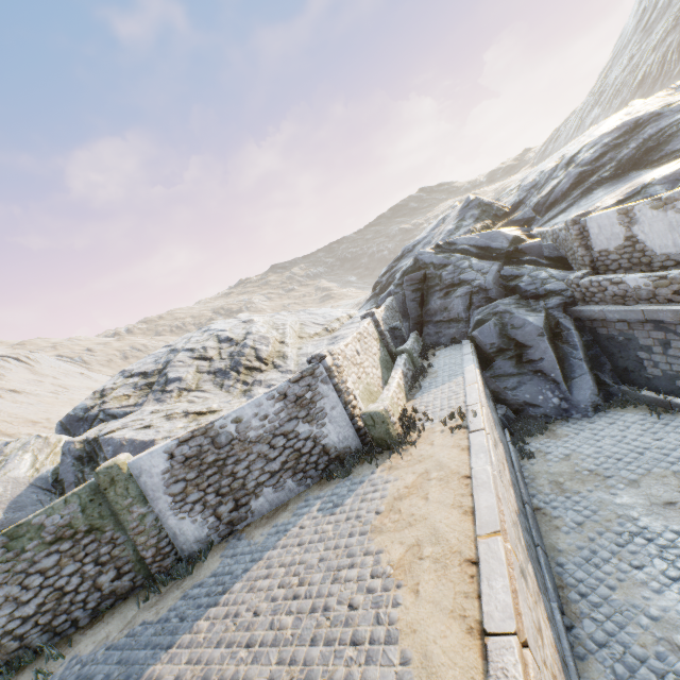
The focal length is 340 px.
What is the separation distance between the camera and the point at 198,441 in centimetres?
888

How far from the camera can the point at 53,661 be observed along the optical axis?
24.6ft

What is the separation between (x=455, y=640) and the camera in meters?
4.19

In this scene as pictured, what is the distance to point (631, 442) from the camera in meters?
10.1

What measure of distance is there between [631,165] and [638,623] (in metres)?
22.1

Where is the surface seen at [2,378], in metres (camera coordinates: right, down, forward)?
(-51.72, 5.95, 52.12)

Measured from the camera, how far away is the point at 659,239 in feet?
33.8

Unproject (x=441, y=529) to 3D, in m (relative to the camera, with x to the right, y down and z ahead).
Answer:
(1.77, 3.31, 5.93)

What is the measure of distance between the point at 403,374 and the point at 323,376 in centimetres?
453

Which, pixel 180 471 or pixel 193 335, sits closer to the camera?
pixel 180 471

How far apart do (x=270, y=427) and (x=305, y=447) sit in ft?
3.77

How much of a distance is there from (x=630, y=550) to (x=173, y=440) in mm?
10878

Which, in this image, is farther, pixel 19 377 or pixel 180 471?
pixel 19 377

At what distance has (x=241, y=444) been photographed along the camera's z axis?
9133 mm

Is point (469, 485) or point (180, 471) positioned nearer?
point (469, 485)

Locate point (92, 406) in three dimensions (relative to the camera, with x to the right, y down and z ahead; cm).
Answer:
(-1170, 315, 1611)

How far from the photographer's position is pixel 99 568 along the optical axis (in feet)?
27.4

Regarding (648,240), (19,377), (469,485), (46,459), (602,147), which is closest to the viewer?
(469,485)

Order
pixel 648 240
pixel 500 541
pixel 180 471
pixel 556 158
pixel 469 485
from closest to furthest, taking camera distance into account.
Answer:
pixel 500 541
pixel 469 485
pixel 180 471
pixel 648 240
pixel 556 158

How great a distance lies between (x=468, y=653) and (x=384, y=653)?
1100 mm

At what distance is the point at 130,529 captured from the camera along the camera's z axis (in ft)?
27.5

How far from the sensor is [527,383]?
13.3 m

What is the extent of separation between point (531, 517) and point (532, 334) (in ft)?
22.9
